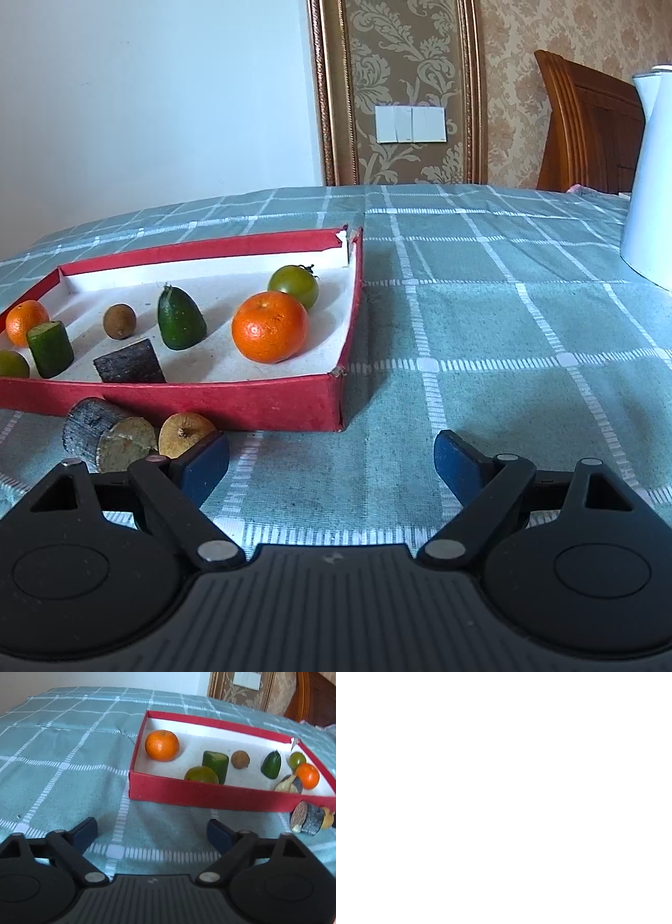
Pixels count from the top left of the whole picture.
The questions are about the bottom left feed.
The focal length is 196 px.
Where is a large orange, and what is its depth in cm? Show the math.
Position in the image: (162, 745)
Edge pixels: (144, 745), (179, 745)
Apparent size = 179 − 144 = 35 px
Real size ≈ 4.4 cm
Depth = focal length × real size ÷ apparent size = 196 × 4.4 ÷ 35 = 24.6 cm
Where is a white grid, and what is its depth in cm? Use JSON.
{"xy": [64, 766], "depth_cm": 22.6}
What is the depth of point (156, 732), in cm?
24.1
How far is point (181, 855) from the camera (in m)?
0.14
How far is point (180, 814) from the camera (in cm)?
18.2
